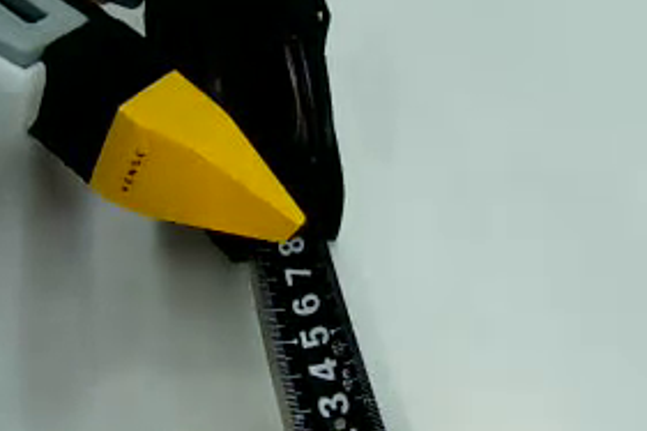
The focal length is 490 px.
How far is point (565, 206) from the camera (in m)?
0.168
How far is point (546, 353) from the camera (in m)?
0.144
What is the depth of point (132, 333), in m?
0.148
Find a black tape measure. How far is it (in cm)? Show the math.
Position in the image: (325, 392)
Edges: (278, 395), (362, 369)
Size in pixels = √((362 − 278)² + (395 − 369)²) = 88 px
Physical size ≈ 2.2 cm
Depth = focal length × physical size / size in pixels = 490 × 2.2 / 88 = 12.2 cm
